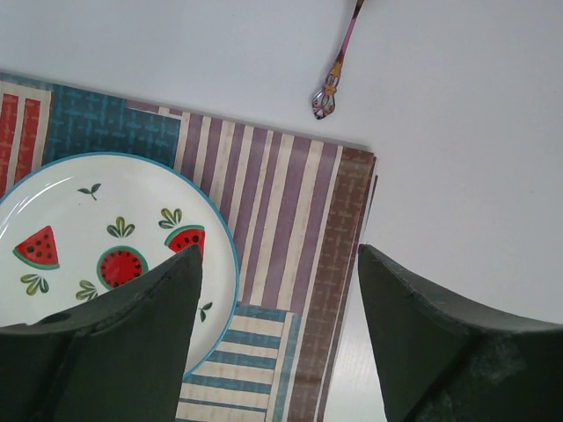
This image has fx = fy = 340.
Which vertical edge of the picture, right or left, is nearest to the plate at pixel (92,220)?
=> Left.
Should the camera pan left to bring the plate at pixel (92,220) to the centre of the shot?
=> Yes.
